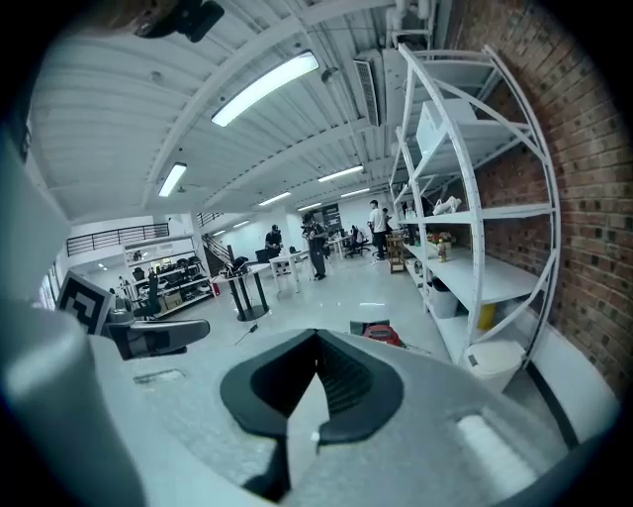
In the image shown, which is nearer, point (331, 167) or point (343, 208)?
point (331, 167)

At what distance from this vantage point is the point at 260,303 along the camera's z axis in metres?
2.68

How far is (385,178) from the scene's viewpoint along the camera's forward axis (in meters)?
4.73

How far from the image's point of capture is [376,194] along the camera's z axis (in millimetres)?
4907

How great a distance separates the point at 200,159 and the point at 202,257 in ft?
9.08

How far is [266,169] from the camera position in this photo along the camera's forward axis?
286.8 cm

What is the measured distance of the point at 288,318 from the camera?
1.98m

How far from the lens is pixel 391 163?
12.840 ft

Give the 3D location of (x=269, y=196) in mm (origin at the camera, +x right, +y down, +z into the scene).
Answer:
(-1682, -2026, 4723)

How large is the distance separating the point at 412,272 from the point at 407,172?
176.7 cm

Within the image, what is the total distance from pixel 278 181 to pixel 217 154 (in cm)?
213.0

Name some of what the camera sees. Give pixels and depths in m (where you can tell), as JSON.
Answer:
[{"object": "vacuum cleaner", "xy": [381, 336], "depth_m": 0.731}, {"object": "bin", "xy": [492, 361]}]

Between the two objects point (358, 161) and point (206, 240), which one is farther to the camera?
point (206, 240)

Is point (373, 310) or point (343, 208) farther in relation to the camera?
point (343, 208)

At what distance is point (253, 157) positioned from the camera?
256.2cm

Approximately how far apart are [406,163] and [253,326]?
2.64m

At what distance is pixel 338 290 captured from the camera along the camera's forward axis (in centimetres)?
263.4

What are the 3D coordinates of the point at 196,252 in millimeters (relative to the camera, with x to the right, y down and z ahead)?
(-3541, -125, 3599)
